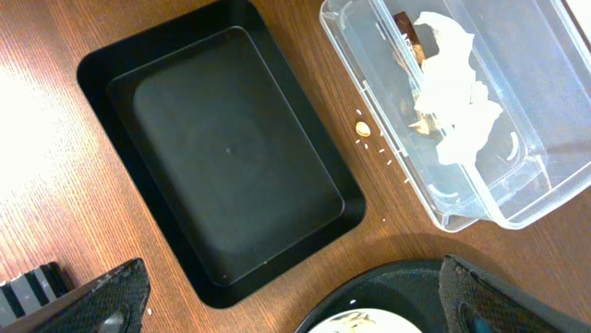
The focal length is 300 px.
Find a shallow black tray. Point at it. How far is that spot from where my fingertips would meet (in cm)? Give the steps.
Where the fingertips would meet: at (293, 273), depth ≈ 9.5 cm
Shallow black tray: at (238, 171), depth ≈ 33.0 cm
Ahead = object depth − fingertip depth = 33.0 − 9.5 = 23.5 cm
Right of the fingertips ≈ -6.2 cm
Down from the fingertips ≈ -2.9 cm
Straight-line distance = √(ahead² + right² + down²) = √(23.5² + (-6.2)² + (-2.9)²) = 24.5 cm
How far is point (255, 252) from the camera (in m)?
0.323
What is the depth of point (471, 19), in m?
0.402
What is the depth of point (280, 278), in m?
0.326
